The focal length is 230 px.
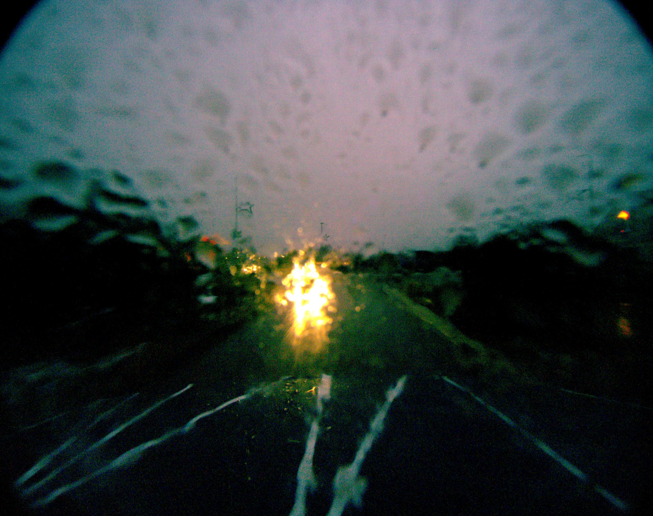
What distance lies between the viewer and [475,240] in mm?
4346

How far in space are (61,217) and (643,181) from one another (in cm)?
2527

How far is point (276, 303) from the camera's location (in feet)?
29.3

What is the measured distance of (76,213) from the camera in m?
12.3

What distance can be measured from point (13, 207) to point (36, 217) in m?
0.82

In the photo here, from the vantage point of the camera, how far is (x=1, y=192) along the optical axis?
9.93m

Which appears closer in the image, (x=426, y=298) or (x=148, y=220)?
(x=426, y=298)

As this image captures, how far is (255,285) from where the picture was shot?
14035mm

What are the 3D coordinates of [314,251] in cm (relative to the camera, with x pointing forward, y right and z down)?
(5525, -330, -218)

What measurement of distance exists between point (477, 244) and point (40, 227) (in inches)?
740

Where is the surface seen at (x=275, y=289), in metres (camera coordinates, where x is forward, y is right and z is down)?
(12.33, -2.82, 1.55)

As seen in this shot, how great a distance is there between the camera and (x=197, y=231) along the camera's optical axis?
13.3m

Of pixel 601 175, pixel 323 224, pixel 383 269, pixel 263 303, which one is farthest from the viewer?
pixel 323 224

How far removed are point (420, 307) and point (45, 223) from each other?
1750 cm

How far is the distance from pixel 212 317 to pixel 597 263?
24.3 m

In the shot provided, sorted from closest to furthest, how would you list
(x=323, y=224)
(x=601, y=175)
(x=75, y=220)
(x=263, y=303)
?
1. (x=263, y=303)
2. (x=601, y=175)
3. (x=75, y=220)
4. (x=323, y=224)

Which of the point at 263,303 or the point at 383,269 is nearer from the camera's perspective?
the point at 263,303

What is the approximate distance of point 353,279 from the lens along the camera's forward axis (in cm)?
2192

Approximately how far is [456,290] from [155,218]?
17.3 m

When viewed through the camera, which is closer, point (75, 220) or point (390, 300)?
point (390, 300)

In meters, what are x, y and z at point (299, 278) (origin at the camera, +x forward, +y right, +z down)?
(16.52, -2.06, 1.25)

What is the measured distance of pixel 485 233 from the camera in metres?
4.29

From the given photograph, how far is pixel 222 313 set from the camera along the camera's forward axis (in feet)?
23.1
